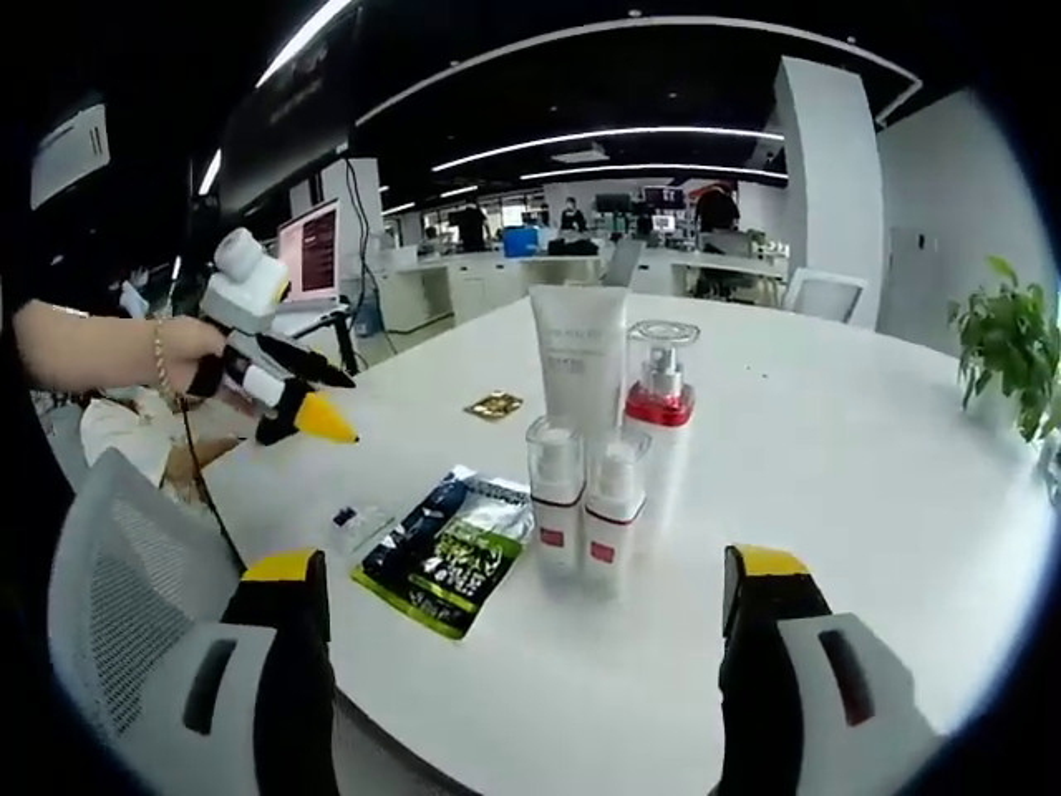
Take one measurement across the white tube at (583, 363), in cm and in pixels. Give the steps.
Physical size ≈ 5.1 cm
Edge pixels: (541, 363), (624, 363)
Size in pixels = 624 − 541 = 83 px
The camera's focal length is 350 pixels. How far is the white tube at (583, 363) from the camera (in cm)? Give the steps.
Depth = focal length × physical size ÷ size in pixels = 350 × 5.1 ÷ 83 = 21.5 cm
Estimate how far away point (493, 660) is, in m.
0.17
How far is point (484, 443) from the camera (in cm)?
40.2
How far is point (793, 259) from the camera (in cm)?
211.5
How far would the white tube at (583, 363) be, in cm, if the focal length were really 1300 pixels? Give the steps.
Depth = focal length × physical size ÷ size in pixels = 1300 × 5.1 ÷ 83 = 79.9 cm
